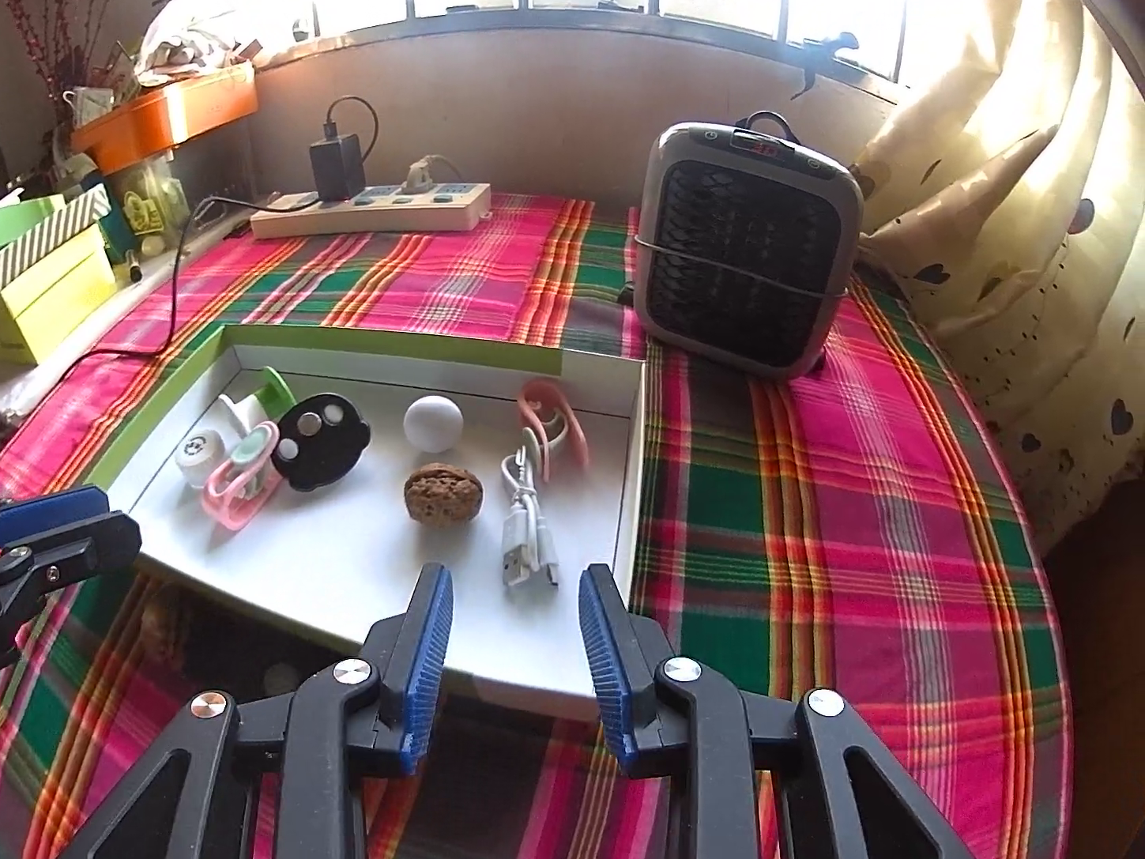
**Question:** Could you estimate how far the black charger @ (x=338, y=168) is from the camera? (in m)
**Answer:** Around 0.388 metres.

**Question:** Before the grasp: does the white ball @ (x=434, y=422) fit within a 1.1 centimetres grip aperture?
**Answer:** Nope.

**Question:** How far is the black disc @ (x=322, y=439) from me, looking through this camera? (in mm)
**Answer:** Around 200 millimetres.

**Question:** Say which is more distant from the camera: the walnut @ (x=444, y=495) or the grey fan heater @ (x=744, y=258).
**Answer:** The grey fan heater.

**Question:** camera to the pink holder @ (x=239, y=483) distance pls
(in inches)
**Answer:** Around 7.1 inches.

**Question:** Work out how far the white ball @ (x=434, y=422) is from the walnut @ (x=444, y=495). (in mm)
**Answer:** Around 42 millimetres.

